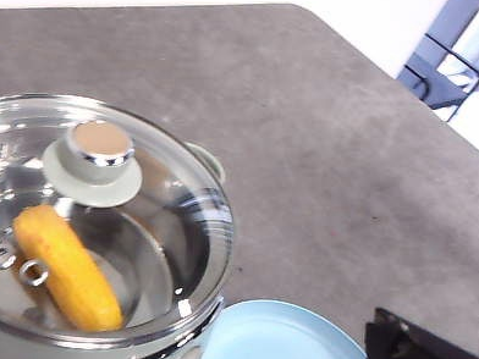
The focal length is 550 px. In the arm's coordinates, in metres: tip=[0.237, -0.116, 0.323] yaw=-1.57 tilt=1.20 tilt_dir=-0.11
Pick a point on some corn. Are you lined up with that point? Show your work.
Corn: pixel (67, 269)
Going straight down, the gripper lands: below the picture
Offset right in the picture ~ -0.027 m
Offset up in the picture ~ 0.204 m
Picture right, in the arm's axes = (cos(yaw), sin(yaw)) = (cos(-1.57), sin(-1.57)) = (0.001, -1.000)
Picture up, in the arm's axes = (-sin(yaw), cos(yaw)) = (1.000, 0.001)
Move = offset right * picture right + offset up * picture up = -0.027 * (0.001, -1.000) + 0.204 * (1.000, 0.001) = (0.204, 0.027) m
Target = tip + move = (0.237, -0.116) + (0.204, 0.027) = (0.441, -0.089) m
Length of the move = sqrt(0.204**2 + 0.027**2) = 0.206 m
Lined up (within 0.02 m)? 0.206 >= 0.02, so no
